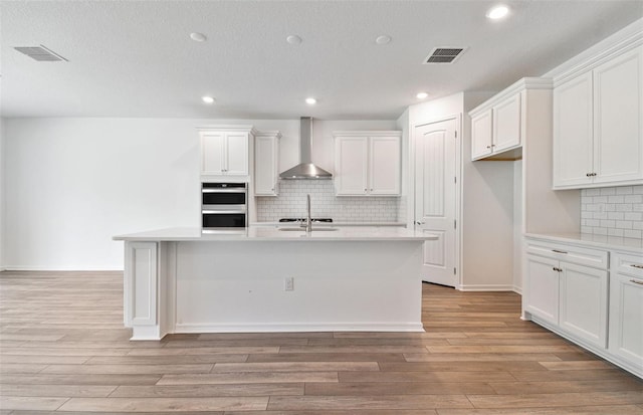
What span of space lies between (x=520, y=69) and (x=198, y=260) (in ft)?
13.4

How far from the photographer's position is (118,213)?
5430 millimetres

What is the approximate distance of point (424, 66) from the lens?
3.34 m

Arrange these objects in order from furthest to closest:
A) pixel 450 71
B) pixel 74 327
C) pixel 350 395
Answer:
pixel 450 71
pixel 74 327
pixel 350 395

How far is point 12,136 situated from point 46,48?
3.74m

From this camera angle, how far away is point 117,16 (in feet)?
8.02

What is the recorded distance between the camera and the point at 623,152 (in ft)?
7.67

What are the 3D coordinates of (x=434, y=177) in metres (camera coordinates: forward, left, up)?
(4.40, -1.67, 0.45)

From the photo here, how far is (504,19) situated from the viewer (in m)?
2.48

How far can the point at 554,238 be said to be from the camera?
2639mm

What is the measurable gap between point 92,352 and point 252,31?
2989mm

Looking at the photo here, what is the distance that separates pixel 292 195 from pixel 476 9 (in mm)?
3837

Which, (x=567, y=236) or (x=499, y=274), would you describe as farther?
(x=499, y=274)

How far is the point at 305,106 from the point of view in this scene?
4.72 meters

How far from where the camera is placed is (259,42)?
283 cm

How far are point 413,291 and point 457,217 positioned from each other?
1.80 meters

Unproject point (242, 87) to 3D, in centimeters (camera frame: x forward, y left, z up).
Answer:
(396, 105, 159)

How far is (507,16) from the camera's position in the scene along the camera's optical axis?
244 centimetres

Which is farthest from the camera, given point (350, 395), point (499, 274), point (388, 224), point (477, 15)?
point (388, 224)

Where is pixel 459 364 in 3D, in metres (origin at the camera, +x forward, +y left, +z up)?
(2.19, -1.01, -1.15)

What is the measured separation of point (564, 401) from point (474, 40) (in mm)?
2908

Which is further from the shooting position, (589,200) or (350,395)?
(589,200)

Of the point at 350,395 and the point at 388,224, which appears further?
the point at 388,224
